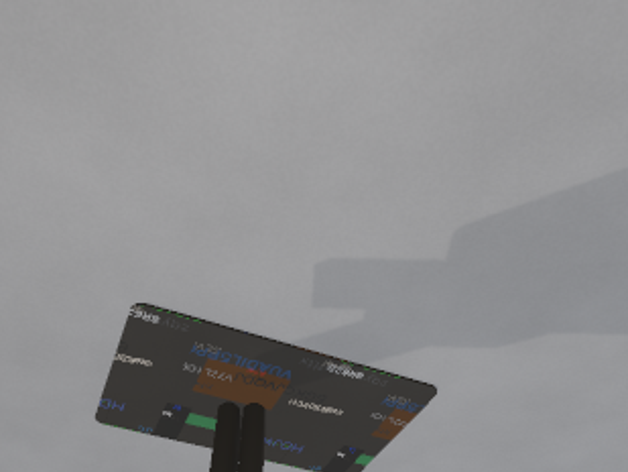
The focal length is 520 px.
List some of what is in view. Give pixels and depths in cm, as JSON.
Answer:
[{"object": "card", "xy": [236, 365], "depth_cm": 13.7}]

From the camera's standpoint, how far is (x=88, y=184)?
102 millimetres

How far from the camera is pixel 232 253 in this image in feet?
0.376

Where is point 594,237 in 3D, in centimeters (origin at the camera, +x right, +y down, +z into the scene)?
(6.0, 0.0, 11.5)

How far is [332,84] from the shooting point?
9.2 cm

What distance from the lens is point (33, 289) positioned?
11.9 centimetres

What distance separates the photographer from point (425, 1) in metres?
0.084

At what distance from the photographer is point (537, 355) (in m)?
0.139

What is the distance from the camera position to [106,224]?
0.109 m

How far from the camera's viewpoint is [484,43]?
0.089 m

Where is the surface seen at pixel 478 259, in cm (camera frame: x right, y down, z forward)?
(3.6, 0.5, 11.8)
